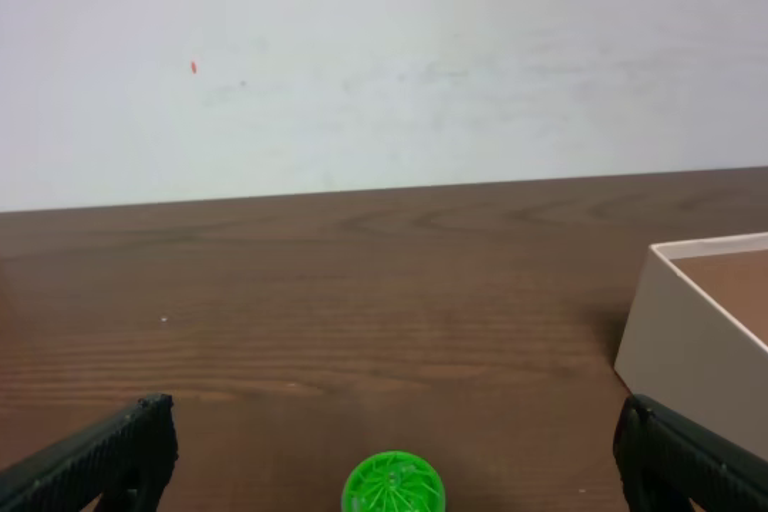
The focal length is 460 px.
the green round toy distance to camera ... 228 millimetres.
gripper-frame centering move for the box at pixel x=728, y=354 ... Right: 161 millimetres, down: 65 millimetres.
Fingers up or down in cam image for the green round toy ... Down.
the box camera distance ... 216 millimetres.
